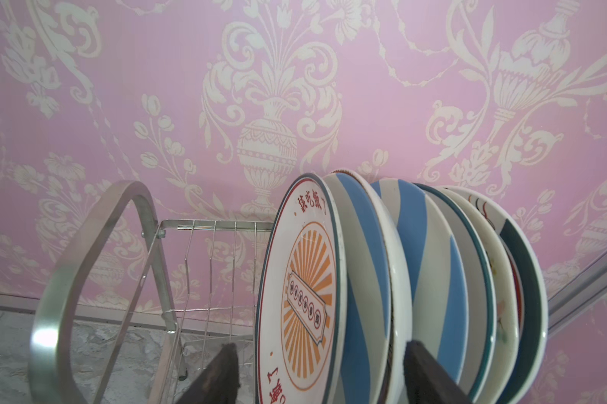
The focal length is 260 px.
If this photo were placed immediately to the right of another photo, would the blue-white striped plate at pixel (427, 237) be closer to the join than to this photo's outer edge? No.
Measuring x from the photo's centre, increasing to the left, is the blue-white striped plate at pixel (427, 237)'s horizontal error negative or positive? Negative.
